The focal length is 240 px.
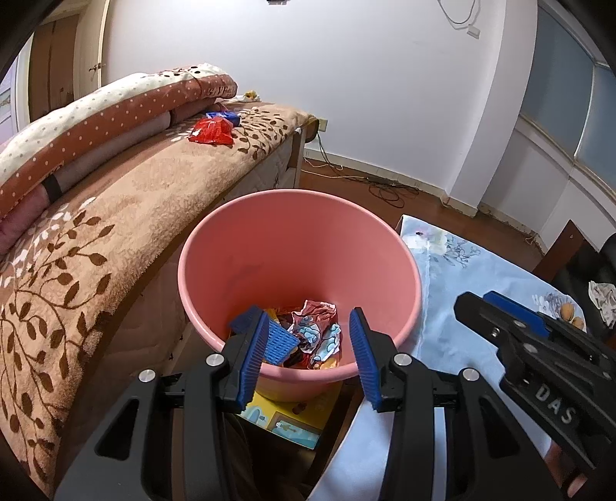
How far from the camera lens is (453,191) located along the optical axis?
146.4cm

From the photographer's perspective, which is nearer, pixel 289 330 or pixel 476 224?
pixel 289 330

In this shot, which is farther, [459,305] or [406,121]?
[406,121]

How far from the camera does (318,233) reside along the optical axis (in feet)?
1.042

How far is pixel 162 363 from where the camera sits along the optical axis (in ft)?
0.931

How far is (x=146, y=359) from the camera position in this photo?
24.6 cm

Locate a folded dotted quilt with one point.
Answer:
[100, 127]

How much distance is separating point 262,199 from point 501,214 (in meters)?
2.266

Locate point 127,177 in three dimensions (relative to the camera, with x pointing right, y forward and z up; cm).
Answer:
(-29.7, 29.0, 12.5)

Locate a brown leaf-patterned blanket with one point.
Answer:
[127, 215]

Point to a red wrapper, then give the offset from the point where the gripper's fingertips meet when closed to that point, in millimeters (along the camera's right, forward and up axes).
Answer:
[211, 130], offset (-200, 283, 289)

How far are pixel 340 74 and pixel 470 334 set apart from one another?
1630 millimetres

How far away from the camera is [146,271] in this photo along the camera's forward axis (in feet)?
0.733

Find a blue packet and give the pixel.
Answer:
(225,115)

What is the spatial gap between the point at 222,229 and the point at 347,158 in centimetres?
156.3

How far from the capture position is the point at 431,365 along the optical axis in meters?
0.180

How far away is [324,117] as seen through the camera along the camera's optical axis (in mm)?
1466

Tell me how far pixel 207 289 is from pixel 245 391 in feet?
0.645

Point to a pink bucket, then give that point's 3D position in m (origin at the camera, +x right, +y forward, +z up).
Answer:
(300, 246), at (-0.011, 0.332, 0.010)

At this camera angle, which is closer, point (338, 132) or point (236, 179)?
point (236, 179)

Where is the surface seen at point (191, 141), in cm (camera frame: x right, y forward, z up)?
(-24.0, 40.4, 23.0)

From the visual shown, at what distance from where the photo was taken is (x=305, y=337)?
32.9 cm
